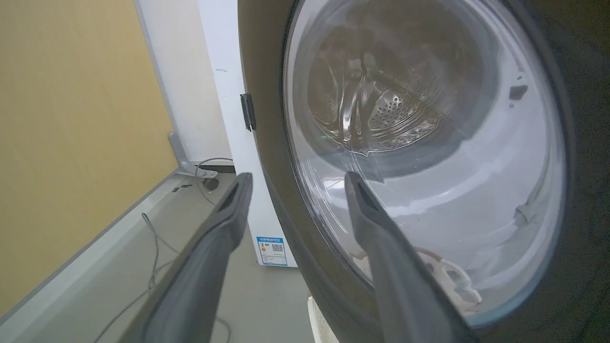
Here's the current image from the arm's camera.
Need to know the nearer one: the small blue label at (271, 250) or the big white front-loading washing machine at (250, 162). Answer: the big white front-loading washing machine
